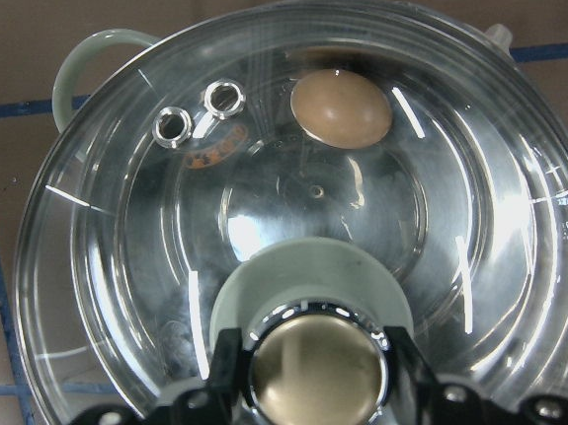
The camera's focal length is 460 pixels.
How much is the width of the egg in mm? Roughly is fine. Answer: 60 mm
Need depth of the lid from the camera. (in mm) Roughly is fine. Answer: 224 mm
